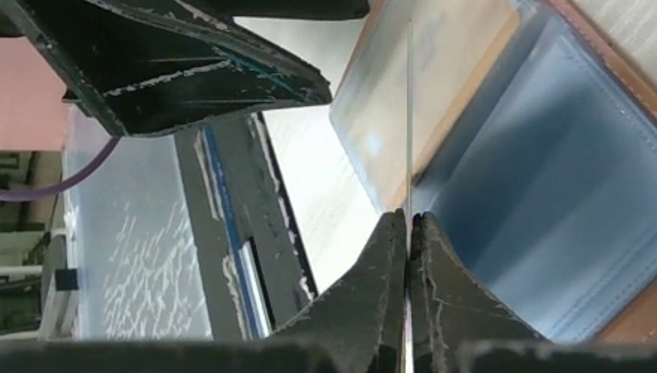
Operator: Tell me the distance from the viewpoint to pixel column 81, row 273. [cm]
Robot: About 80.2 cm.
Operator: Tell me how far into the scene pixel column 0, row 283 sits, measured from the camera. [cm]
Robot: 451.5 cm.
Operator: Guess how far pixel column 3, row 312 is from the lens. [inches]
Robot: 172.0 in or so.
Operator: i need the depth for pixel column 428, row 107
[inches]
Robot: 8.0 in, roughly.
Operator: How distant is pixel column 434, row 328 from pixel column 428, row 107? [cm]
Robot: roughly 13.2 cm
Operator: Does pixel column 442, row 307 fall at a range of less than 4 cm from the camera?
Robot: no
